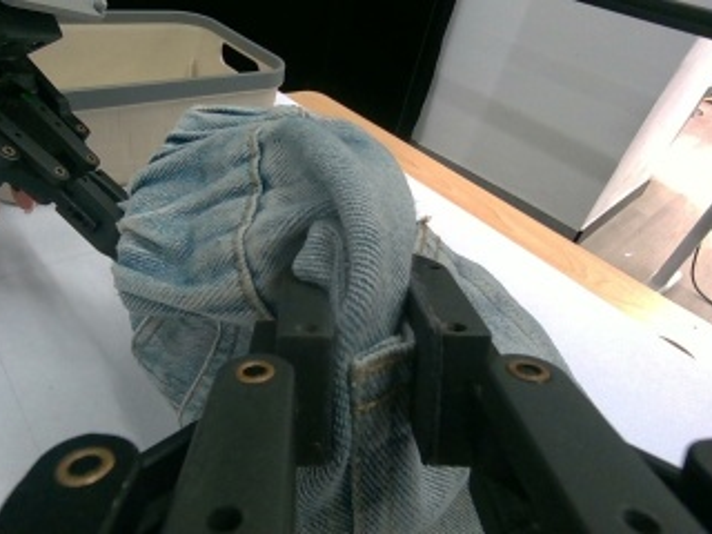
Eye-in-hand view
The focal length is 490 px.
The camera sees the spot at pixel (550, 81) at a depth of 1590 mm.
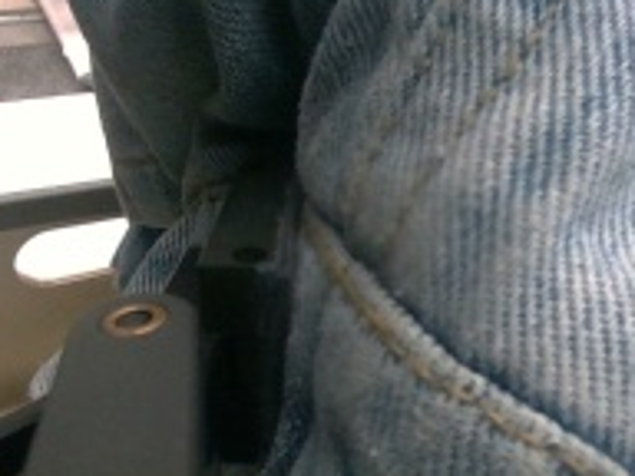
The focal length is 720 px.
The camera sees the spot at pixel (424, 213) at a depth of 71 mm.
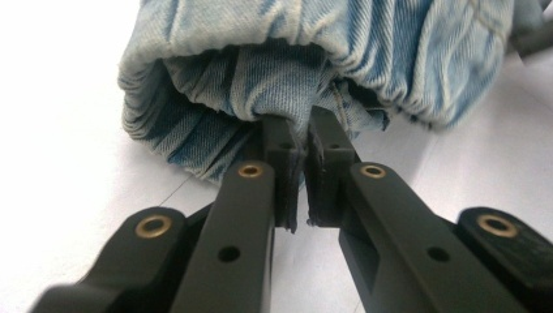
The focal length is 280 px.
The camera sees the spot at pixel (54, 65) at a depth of 134 mm.
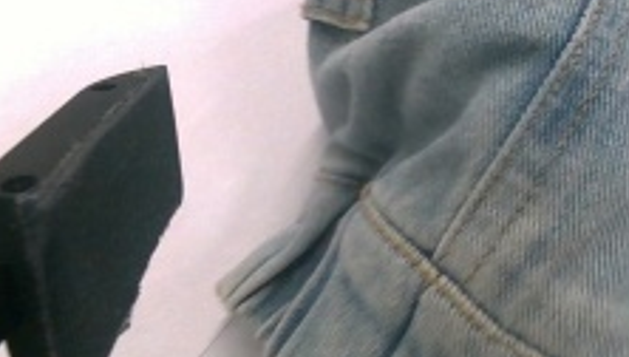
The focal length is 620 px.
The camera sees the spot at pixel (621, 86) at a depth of 112 mm.
